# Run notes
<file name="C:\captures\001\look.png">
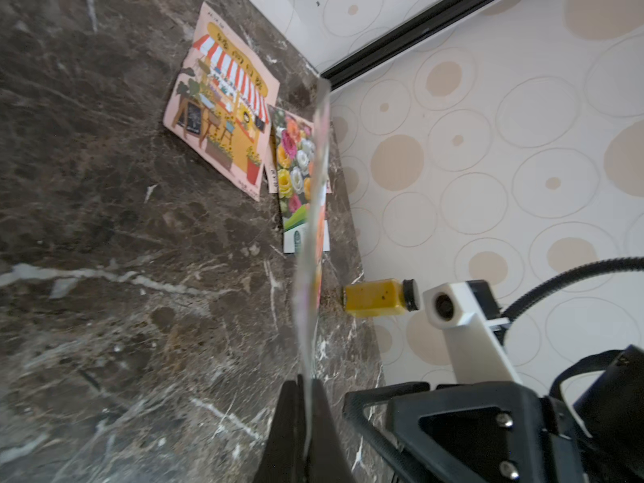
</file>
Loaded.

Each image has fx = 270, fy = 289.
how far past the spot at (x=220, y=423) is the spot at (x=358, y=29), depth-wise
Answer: Around 31.7 cm deeper.
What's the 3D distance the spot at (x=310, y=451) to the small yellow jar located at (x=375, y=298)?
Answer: The distance is about 35.3 cm.
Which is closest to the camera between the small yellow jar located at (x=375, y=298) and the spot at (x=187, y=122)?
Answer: I'd say the spot at (x=187, y=122).
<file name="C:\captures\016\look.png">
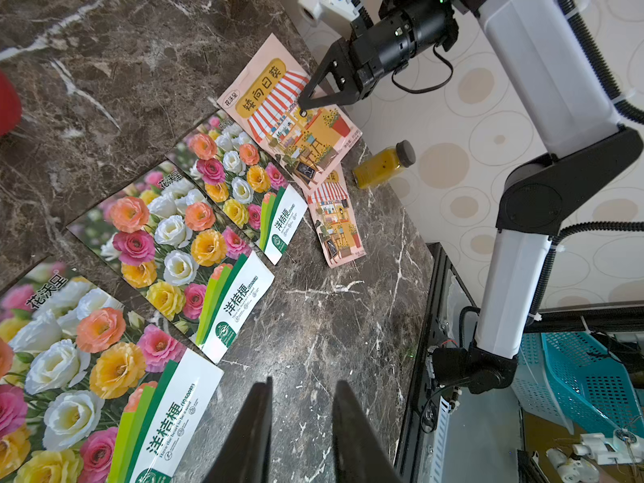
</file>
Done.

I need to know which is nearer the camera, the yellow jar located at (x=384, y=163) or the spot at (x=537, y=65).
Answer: The nearer one is the spot at (x=537, y=65).
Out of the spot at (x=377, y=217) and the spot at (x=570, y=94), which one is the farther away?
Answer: The spot at (x=377, y=217), by depth.
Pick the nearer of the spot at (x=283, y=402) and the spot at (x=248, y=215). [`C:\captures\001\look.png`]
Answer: Closer: the spot at (x=283, y=402)
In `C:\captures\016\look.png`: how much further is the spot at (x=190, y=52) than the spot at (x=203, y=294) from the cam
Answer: The spot at (x=190, y=52) sits 6.6 cm further back.
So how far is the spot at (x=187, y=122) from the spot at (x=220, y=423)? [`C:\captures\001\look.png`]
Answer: Around 22.8 cm, point to point.
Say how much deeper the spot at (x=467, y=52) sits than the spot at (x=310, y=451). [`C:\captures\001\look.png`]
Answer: Close to 44.9 cm.
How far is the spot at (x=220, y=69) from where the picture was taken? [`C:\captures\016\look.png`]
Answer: It's roughly 36.4 cm from the lens.
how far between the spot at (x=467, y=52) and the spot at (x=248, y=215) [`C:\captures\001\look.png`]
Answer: About 51.1 cm apart.
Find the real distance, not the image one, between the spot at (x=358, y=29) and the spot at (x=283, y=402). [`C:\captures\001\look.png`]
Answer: About 61.1 cm, straight-line.
